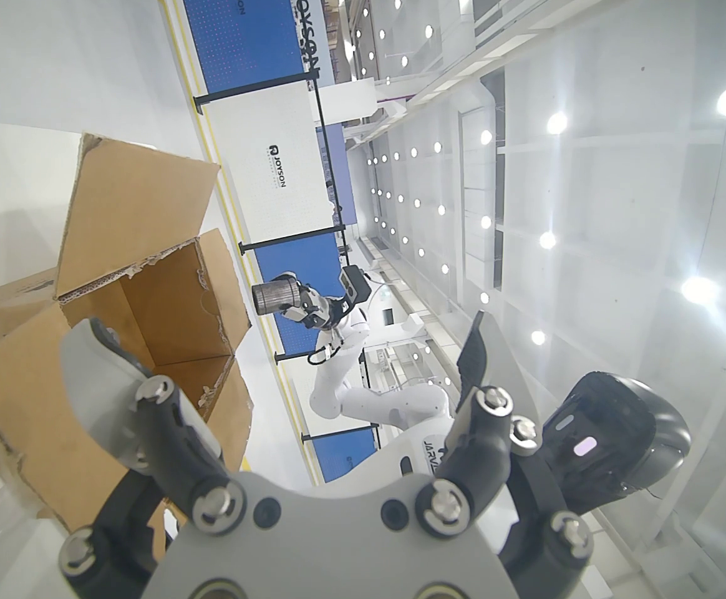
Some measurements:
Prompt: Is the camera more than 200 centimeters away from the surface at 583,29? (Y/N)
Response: Y

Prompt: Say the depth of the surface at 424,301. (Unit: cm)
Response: Estimated at 868.0 centimeters.

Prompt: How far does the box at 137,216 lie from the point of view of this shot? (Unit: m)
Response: 0.243 meters from the camera.

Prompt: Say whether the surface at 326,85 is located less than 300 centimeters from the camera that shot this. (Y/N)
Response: N

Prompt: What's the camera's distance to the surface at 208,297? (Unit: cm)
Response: I'd say 49.4 centimeters.

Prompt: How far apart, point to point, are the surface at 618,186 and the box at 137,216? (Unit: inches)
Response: It comes to 223.0 inches.

